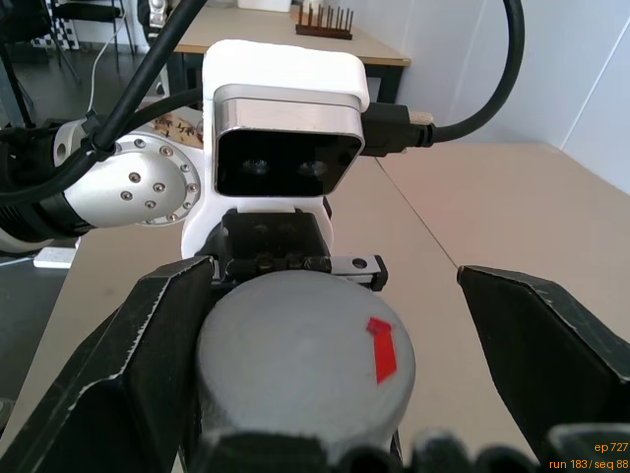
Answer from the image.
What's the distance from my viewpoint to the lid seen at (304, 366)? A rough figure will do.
Roughly 78 millimeters
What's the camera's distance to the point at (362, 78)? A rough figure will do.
Roughly 111 millimeters
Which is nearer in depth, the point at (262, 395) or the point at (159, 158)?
The point at (262, 395)
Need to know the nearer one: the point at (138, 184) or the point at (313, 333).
The point at (313, 333)
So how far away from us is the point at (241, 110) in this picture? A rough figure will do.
Roughly 99 millimeters
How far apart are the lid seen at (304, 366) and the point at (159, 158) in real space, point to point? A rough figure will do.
Roughly 156 millimeters
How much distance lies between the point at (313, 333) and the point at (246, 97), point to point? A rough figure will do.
Roughly 62 millimeters
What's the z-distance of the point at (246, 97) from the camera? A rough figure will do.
Roughly 100 millimeters
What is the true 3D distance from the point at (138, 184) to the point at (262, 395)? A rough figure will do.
Roughly 159 millimeters
